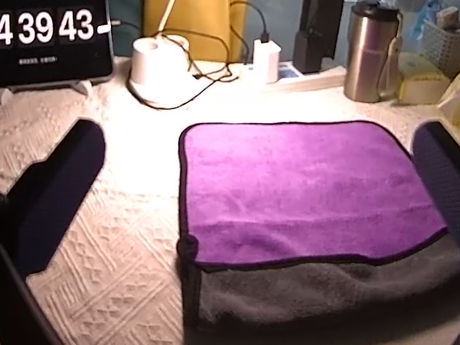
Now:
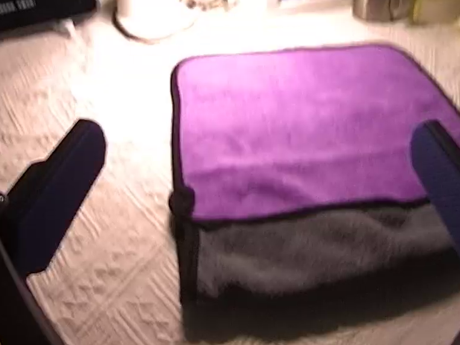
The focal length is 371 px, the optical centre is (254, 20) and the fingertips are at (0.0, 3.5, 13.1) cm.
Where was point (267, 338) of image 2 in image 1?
out of view
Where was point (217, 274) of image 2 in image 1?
[215, 306]
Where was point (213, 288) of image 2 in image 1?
[212, 315]
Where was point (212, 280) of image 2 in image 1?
[211, 310]
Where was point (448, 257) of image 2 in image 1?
[406, 303]
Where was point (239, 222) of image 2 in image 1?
[234, 267]
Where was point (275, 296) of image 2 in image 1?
[261, 325]
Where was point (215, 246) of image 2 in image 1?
[214, 284]
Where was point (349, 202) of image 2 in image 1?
[326, 257]
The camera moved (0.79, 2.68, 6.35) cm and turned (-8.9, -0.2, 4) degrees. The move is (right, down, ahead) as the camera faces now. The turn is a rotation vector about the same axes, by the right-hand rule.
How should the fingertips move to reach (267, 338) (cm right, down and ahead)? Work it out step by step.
Same point in image 1: out of view, so can't triangulate
Depth by eye: about 16.4 cm
Right of the camera: about 0.8 cm
Down from the camera: about 19.4 cm
From the fingertips = (right, down, depth) - fingertips = (0.8, 19.4, 16.4) - (0.0, 3.5, 13.1) = (0.8, 15.9, 3.3) cm
Would the fingertips close on that exact spot? no
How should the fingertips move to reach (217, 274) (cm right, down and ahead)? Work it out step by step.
Same point in image 1: (215, 306)
Lens distortion: too large to triangulate
Depth by eye: about 18.6 cm
Right of the camera: about -2.2 cm
Down from the camera: about 15.4 cm
From the fingertips = (right, down, depth) - fingertips = (-2.2, 15.4, 18.6) - (0.0, 3.5, 13.1) = (-2.2, 11.9, 5.5) cm
Would the fingertips close on that exact spot? no
